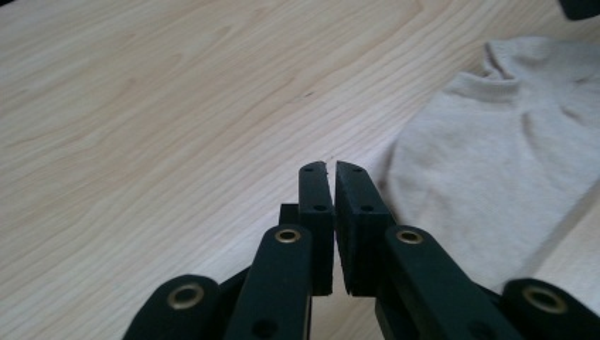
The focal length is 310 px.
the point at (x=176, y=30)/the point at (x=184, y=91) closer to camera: The point at (x=184, y=91)
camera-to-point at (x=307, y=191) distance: 0.089 m
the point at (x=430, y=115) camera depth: 0.185 m
